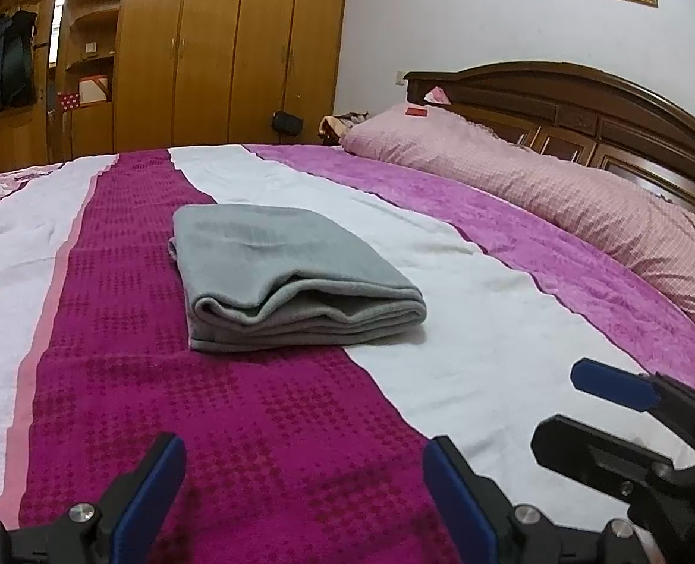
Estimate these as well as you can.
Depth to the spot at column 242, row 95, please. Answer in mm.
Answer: It's roughly 2317mm from the lens.
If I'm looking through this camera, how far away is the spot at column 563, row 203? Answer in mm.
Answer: It's roughly 726mm from the lens.
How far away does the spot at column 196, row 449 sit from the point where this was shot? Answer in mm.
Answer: It's roughly 125mm from the lens.
